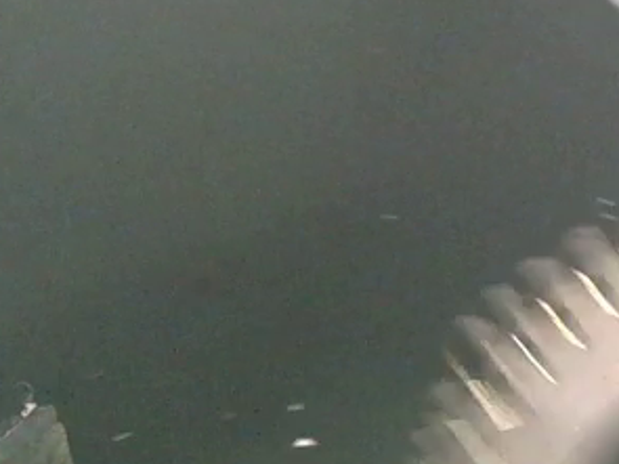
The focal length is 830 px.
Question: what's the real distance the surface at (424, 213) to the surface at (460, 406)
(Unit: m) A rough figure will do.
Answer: 0.13 m

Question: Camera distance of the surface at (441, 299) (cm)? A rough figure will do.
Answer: 46 cm

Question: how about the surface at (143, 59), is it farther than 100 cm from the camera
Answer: nope

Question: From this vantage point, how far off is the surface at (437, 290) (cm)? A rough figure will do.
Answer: 46 cm

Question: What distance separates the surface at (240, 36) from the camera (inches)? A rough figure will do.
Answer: 22 in

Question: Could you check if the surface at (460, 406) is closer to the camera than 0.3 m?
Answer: nope

